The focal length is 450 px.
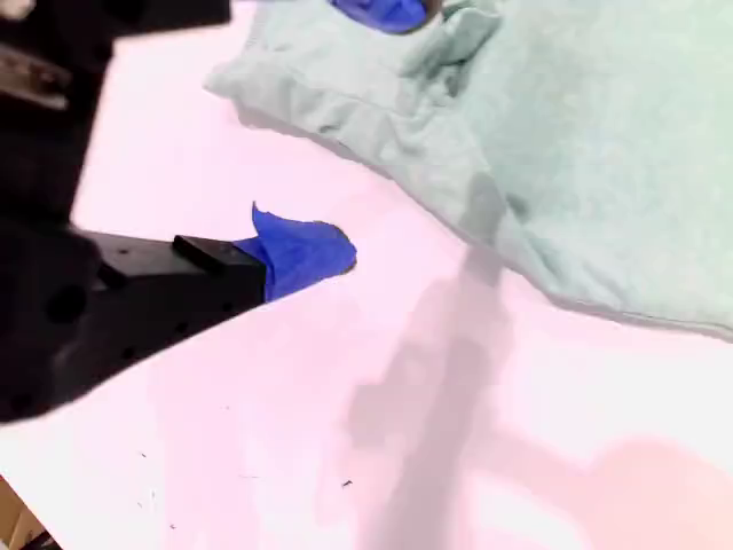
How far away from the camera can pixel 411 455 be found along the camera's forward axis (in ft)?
0.52

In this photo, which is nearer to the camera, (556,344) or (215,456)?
(556,344)

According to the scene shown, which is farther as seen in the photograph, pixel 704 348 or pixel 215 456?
pixel 215 456

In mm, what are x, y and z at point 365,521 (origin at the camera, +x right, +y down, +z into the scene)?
(-2, 91, 169)

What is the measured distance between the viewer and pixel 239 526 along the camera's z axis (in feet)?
0.69

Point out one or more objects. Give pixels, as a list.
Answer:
- tshirt (573, 149)

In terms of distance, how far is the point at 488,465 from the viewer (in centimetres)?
14.3

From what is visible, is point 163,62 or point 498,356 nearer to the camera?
point 498,356

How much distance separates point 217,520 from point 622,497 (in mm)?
186

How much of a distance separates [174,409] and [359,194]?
165 millimetres

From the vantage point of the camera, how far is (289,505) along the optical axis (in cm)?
19.3

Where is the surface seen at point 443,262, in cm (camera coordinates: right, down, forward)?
(2.6, -0.6, 15.9)

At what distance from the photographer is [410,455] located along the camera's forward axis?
0.524ft

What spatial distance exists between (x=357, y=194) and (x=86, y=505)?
0.28 meters

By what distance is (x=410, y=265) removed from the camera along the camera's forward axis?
0.17 m

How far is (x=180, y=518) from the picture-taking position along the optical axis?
23.9 centimetres

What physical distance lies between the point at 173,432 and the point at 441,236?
0.19m

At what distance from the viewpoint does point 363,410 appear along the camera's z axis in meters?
0.17
